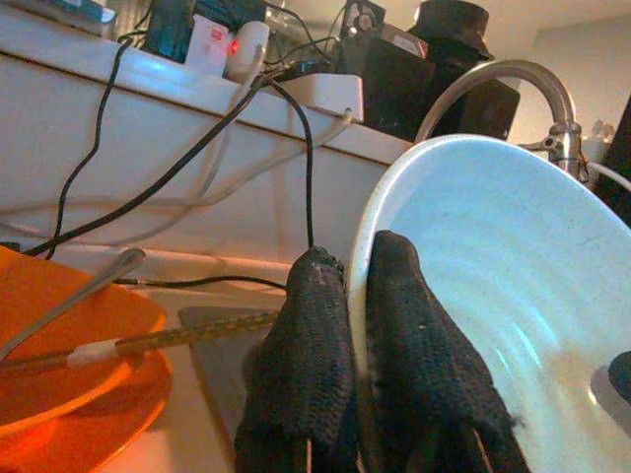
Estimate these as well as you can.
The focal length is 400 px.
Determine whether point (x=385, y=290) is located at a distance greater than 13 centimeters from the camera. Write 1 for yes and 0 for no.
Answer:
0
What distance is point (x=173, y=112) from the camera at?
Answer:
About 40.9 centimeters
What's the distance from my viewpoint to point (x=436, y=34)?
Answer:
About 67.6 centimeters
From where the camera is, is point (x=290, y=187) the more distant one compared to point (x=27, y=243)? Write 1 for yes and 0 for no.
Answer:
1
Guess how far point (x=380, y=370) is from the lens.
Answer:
About 6.8 centimeters
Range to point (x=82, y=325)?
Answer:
About 26.8 centimeters
